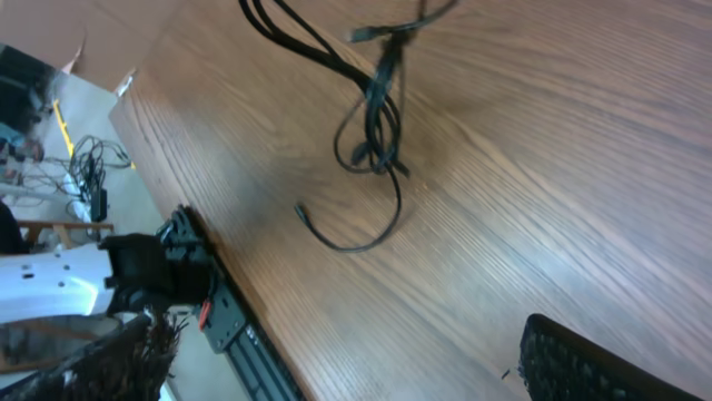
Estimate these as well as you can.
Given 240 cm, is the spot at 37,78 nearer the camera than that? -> nope
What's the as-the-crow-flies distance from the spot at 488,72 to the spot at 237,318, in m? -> 0.444
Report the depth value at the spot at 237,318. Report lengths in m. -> 0.485
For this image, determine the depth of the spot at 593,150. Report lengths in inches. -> 13.9
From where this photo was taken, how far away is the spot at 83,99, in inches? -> 110.6
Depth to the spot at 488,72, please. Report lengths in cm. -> 42.0
